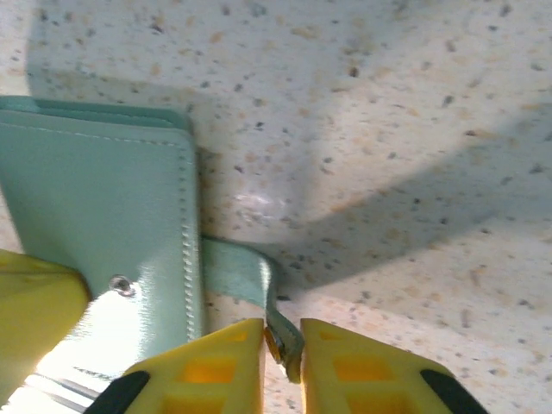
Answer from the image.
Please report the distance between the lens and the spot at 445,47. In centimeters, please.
7.1 centimeters.
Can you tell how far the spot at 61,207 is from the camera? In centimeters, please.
10.9 centimeters.
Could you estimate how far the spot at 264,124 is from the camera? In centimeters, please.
9.1 centimeters.
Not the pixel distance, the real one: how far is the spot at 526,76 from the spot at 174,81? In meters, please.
0.085 meters.
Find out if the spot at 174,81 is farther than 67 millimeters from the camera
Yes.
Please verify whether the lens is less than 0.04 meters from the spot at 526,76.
No.
